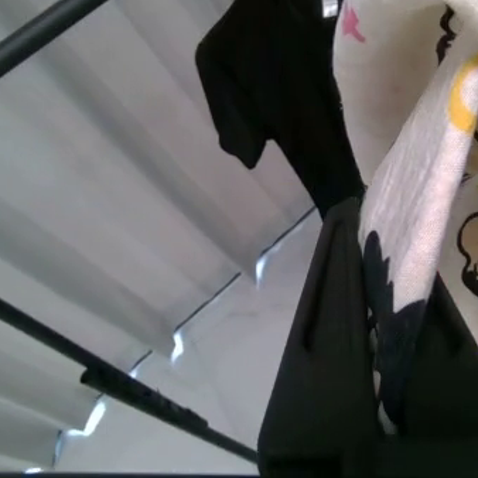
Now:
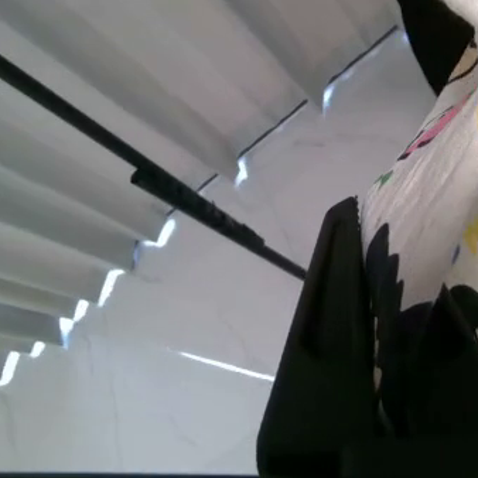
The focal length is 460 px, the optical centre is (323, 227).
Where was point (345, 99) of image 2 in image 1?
[276, 271]
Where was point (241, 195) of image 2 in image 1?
[177, 372]
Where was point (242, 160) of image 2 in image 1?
[178, 334]
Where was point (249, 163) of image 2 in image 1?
[185, 337]
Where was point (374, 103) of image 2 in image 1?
[302, 273]
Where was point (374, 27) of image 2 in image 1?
[296, 207]
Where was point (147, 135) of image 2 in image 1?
[82, 318]
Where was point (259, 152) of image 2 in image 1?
[195, 324]
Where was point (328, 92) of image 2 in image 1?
[260, 264]
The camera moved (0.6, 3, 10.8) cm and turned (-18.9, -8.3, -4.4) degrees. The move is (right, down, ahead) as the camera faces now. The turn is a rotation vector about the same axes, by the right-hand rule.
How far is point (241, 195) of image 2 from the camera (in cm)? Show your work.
Same point in image 1: (177, 372)
Lens distortion: small
With the camera's turn undone = (177, 372) rotated by (18.9, 8.3, 4.4) degrees = (248, 205)
Parallax in y = 205 - 195 = 10 px
Pixels from centre = 205 - 227 = -22 px
Depth = (focal length * move down - pixels from centre * move ahead) / parallax = (460 * 3 - (-22) * 10.8) / 10 = (1380 - (-237.6)) / 10 = 1617.6 / 10 = 161.8 cm
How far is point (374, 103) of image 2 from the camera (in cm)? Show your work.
Same point in image 1: (302, 273)
Lens distortion: small
With the camera's turn undone = (302, 273) rotated by (18.9, 8.3, 4.4) degrees = (372, 120)
Parallax in y = 120 - 103 = 17 px
Pixels from centre = 120 - 227 = -107 px
Depth = (focal length * move down - pixels from centre * move ahead) / parallax = (460 * 3 - (-107) * 10.8) / 17 = (1380 - (-1155.6)) / 17 = 2535.6 / 17 = 149.2 cm
